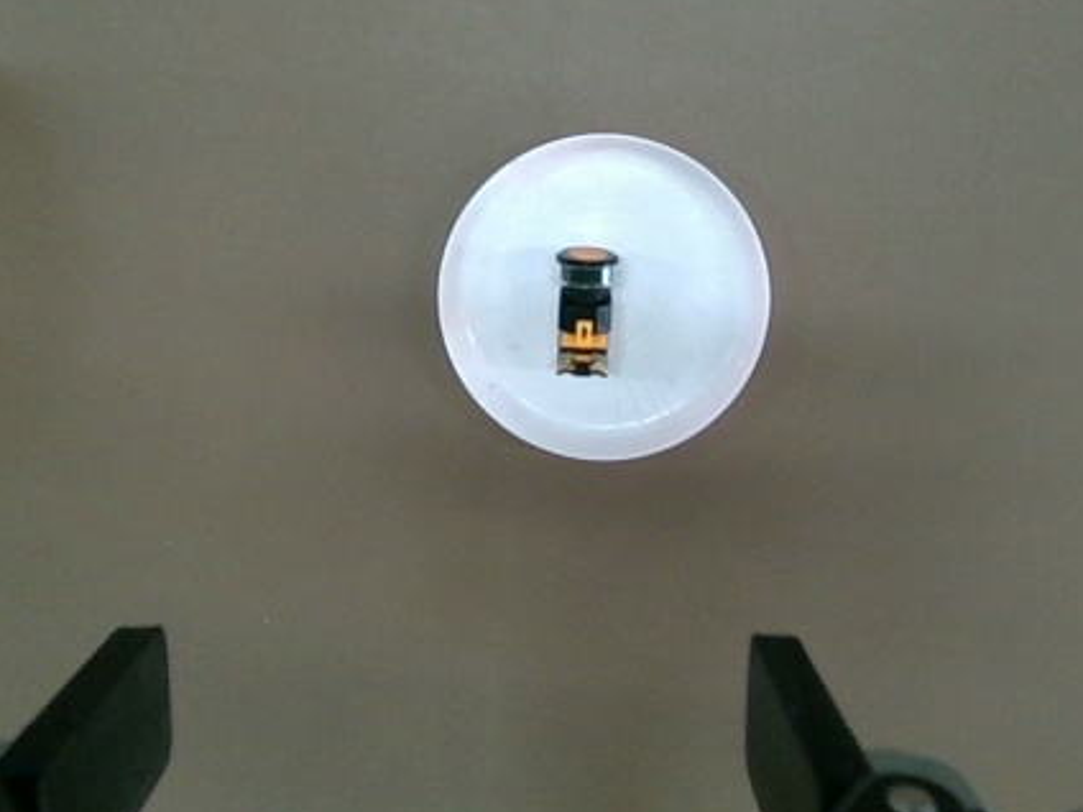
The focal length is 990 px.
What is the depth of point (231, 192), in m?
0.578
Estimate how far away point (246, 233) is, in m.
0.581
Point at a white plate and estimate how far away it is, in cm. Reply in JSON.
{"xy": [619, 192], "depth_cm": 54.9}
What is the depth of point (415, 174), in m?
0.567
